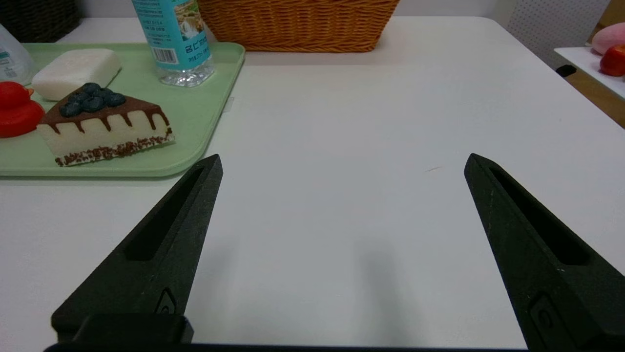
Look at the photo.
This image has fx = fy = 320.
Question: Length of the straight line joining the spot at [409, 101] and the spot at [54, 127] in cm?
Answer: 32.9 centimeters

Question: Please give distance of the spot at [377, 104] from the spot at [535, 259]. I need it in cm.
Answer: 28.1 centimeters

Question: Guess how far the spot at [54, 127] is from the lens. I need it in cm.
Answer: 24.6 centimeters

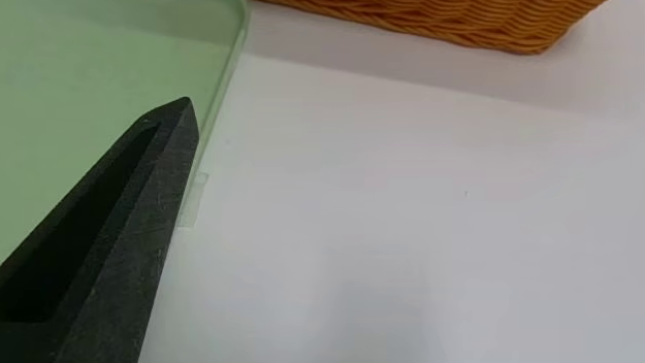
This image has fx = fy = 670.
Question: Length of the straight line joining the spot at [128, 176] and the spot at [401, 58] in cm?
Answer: 29.6 centimeters

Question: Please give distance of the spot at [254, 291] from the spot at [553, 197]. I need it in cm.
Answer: 15.6 centimeters

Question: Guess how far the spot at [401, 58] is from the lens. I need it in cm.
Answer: 38.4 centimeters

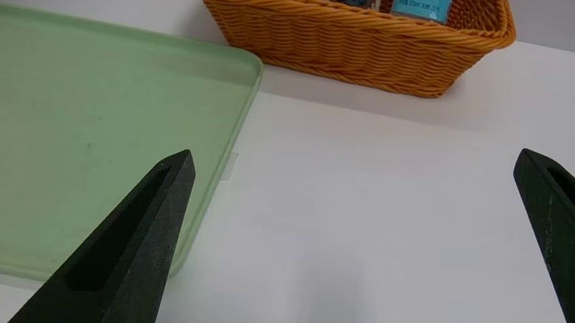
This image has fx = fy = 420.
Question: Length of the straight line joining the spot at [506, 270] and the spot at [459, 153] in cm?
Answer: 11.8 centimeters

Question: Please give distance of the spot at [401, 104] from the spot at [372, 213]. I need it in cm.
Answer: 14.4 centimeters

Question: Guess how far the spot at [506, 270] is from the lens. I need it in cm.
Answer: 28.0 centimeters

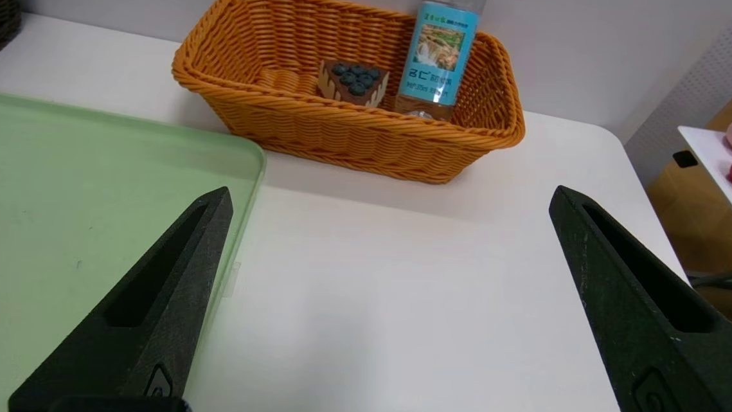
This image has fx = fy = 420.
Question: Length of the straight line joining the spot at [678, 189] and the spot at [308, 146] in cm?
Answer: 197.8 centimeters

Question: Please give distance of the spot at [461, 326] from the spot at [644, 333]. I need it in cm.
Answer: 23.8 centimeters

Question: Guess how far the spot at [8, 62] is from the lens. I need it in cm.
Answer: 42.8 centimeters

